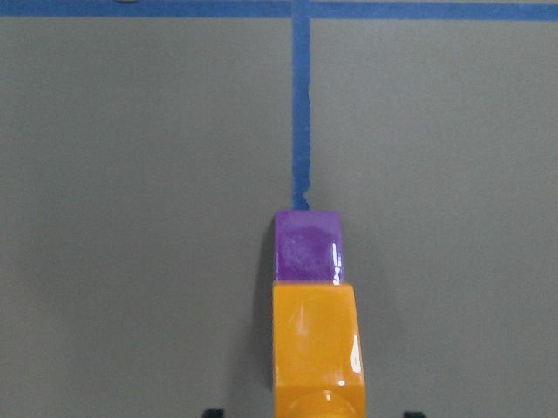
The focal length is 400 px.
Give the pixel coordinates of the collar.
collar not visible
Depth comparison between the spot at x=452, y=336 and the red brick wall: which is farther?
not found
